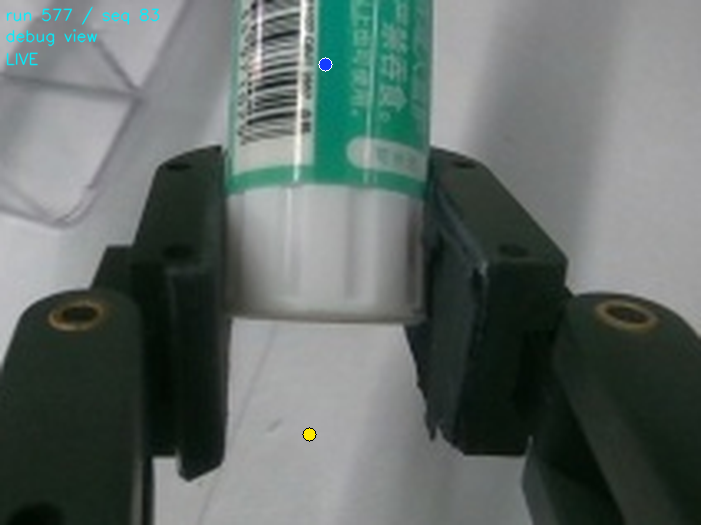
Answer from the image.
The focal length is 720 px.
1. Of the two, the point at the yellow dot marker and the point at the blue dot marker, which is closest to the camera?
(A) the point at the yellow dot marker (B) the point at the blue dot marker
B
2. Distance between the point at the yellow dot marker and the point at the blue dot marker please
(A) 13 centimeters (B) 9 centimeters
B
